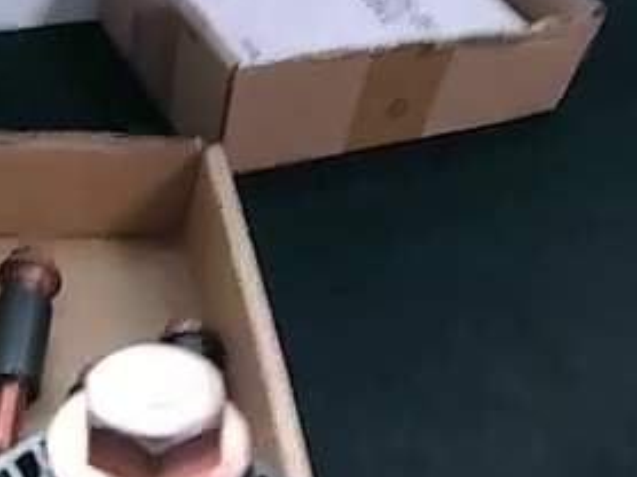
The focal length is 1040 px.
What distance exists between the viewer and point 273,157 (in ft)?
1.337

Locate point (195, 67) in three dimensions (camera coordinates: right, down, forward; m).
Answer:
(-0.045, -0.062, 0.384)

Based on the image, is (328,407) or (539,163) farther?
(539,163)

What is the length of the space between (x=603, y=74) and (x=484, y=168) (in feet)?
0.432

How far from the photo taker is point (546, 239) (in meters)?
0.434

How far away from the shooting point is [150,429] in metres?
0.097

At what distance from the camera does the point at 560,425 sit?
35.6cm

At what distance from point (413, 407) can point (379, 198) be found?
10.7cm

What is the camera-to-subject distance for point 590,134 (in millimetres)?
507

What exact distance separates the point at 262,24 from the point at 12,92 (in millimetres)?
102

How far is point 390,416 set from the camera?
0.333m

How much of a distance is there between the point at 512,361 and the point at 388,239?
66 mm

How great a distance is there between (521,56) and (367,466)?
0.206 m

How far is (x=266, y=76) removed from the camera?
14.62 inches

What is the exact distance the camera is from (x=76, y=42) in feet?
1.458

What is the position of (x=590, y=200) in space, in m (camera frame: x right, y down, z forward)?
(0.116, -0.016, 0.466)

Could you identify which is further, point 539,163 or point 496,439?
point 539,163

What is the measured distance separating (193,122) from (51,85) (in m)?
0.068

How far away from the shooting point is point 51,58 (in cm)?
43.1

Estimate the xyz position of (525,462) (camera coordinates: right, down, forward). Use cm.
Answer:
(6.6, 7.2, 33.8)
